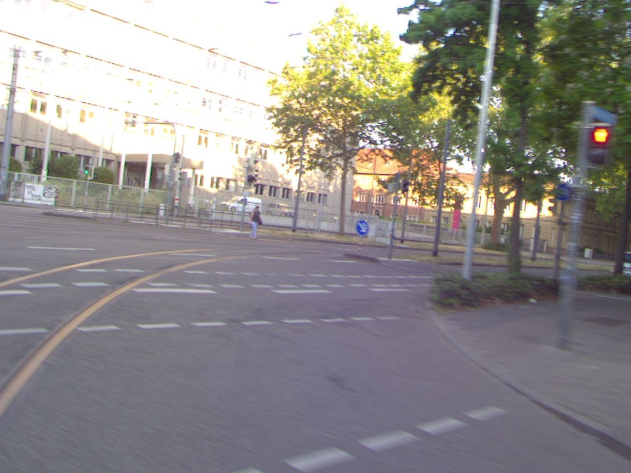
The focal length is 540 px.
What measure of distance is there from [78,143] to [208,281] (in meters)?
51.3

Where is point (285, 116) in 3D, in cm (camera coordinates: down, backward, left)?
(-702, -3298, 185)

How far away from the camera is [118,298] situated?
8237 mm

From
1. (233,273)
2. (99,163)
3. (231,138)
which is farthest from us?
(231,138)

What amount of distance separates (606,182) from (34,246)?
18036mm

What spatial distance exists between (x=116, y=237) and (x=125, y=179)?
136 feet

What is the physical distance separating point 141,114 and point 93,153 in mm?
6842

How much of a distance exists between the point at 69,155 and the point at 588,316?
54385 mm

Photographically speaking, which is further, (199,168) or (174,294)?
(199,168)

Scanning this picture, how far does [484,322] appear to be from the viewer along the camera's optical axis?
10154 mm

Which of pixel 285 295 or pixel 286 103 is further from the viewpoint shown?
pixel 286 103

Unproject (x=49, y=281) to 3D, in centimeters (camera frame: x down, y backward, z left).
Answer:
(70, -885, 429)

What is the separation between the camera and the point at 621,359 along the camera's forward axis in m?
7.78

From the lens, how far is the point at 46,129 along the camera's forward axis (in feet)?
177

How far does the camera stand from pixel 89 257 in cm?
1269

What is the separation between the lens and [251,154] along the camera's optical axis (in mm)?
72968

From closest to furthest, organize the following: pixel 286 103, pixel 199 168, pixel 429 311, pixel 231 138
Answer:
pixel 429 311
pixel 286 103
pixel 199 168
pixel 231 138

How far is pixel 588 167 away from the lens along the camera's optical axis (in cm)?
770

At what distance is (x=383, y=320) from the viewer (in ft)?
31.3

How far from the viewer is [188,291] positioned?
966 centimetres

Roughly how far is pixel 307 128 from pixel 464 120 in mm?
19581

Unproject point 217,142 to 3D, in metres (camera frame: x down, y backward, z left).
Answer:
(-11.37, -67.88, 12.25)

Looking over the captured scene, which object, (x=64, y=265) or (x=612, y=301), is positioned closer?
(x=64, y=265)
